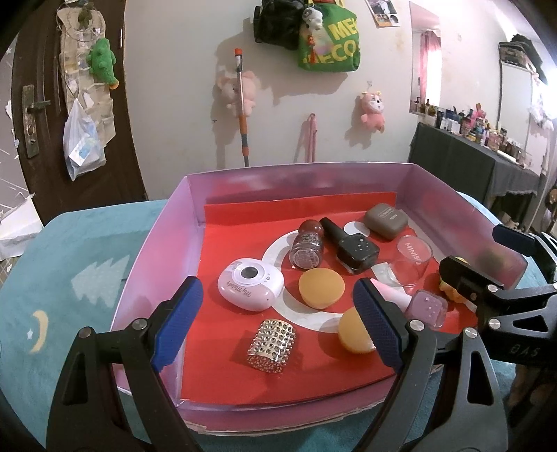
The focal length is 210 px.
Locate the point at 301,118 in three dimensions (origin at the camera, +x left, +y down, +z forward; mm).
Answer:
(-137, -569, 1083)

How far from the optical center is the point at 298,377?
113mm

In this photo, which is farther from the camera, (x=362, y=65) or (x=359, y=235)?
(x=362, y=65)

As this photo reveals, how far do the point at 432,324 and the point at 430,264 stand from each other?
0.297 ft

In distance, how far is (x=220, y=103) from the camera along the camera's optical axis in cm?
98.7

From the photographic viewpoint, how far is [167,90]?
89.3 cm

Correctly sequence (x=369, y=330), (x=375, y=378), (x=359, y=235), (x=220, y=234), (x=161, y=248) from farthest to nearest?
1. (x=220, y=234)
2. (x=359, y=235)
3. (x=161, y=248)
4. (x=375, y=378)
5. (x=369, y=330)

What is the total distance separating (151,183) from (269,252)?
1282 millimetres

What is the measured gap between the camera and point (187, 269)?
0.192 m

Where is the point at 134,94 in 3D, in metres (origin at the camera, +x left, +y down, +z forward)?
(0.804, -0.721, 0.856)

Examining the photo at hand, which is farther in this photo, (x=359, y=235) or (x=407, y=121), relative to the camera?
(x=407, y=121)

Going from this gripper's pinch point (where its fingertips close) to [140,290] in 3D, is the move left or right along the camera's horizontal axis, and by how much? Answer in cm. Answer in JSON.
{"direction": "left", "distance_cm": 8.3}

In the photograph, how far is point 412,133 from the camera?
1.170 meters

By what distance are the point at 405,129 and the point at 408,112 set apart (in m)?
0.119

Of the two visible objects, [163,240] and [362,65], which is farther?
[362,65]

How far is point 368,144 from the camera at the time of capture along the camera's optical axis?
120.3cm

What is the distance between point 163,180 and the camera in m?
1.195

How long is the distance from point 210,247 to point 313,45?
99.5 cm

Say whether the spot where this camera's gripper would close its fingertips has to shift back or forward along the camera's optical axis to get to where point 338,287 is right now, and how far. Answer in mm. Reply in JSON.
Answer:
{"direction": "forward", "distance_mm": 30}

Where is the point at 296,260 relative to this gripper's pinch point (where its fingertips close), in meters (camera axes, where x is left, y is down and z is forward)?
(-0.018, 0.000, 0.061)

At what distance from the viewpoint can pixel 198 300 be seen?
0.105m

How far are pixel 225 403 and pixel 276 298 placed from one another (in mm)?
89

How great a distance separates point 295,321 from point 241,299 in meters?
0.045

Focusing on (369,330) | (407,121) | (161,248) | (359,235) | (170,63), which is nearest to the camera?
(369,330)

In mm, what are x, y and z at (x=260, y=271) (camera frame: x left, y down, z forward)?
(13, 39, 167)

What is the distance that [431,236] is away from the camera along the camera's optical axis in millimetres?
229

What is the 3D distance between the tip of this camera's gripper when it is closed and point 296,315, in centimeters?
5.0
